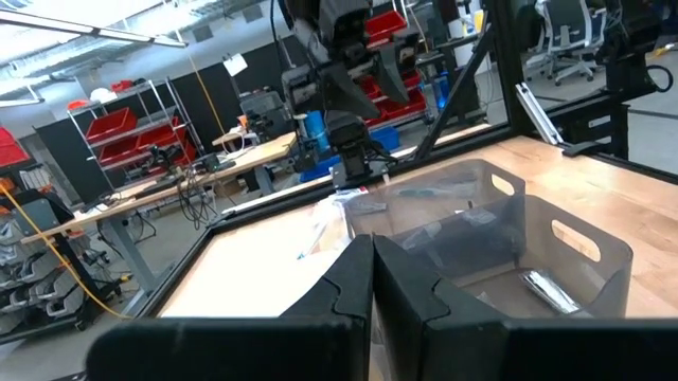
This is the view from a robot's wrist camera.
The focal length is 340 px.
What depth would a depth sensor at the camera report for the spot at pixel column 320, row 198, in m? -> Roughly 0.77 m from the viewpoint.
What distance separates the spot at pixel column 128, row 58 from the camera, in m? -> Close to 4.25 m.
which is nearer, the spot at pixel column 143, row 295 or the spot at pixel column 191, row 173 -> The spot at pixel column 191, row 173, it seems.
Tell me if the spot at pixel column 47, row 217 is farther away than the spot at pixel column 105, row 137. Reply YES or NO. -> NO.
